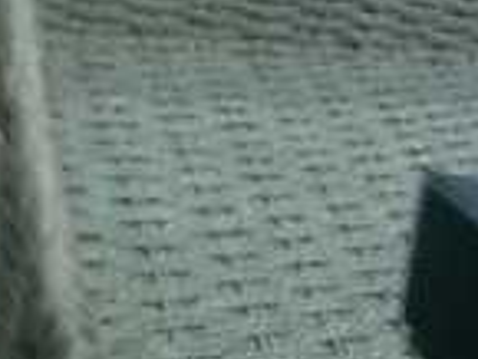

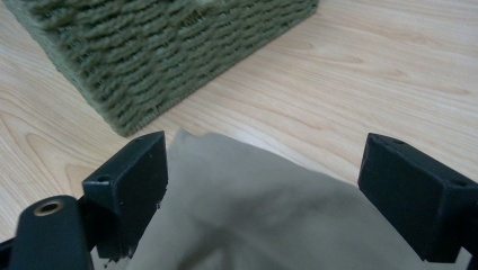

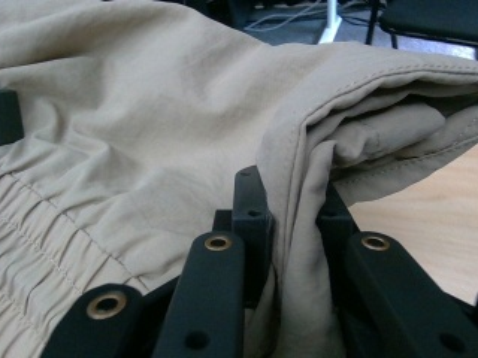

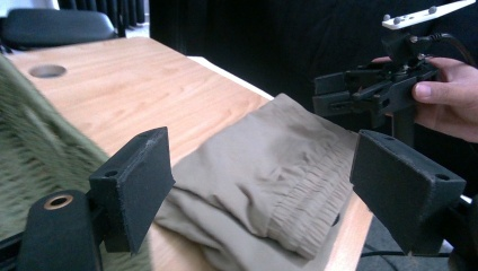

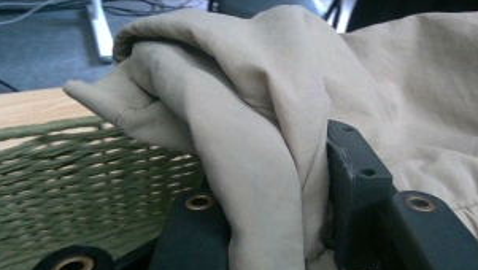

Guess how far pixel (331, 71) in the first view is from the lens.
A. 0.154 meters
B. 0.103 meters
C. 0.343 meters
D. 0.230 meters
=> C.
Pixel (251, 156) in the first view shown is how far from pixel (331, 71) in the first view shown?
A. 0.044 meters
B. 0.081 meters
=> B.
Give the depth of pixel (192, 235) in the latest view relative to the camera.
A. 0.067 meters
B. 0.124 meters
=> A.
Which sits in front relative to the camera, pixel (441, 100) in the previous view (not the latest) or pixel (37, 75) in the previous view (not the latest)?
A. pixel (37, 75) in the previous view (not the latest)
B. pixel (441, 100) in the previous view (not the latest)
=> B.
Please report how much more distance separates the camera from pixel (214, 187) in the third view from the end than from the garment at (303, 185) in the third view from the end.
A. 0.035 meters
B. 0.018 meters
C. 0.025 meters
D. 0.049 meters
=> D.
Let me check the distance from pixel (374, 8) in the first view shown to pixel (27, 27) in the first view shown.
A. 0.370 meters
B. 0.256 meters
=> B.
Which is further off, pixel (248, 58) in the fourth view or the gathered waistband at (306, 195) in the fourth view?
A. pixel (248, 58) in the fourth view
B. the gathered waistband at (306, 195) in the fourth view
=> A.
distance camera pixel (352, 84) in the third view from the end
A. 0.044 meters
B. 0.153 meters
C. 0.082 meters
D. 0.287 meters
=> C.
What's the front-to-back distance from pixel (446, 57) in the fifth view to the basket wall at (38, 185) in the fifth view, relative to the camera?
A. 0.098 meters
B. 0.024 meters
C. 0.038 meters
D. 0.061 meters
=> C.
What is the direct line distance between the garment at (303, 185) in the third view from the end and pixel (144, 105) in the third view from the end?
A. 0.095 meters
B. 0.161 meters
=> A.
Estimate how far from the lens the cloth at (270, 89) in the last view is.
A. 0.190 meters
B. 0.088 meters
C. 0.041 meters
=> B.
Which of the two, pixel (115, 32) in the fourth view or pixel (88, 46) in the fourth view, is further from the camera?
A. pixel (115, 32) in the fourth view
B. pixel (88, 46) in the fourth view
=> A.
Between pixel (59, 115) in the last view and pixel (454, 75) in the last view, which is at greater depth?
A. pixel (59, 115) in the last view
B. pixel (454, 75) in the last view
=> A.
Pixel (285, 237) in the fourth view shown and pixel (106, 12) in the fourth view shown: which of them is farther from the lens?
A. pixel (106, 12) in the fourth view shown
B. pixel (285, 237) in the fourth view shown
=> A.
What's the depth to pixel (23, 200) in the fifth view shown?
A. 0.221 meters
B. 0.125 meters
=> A.
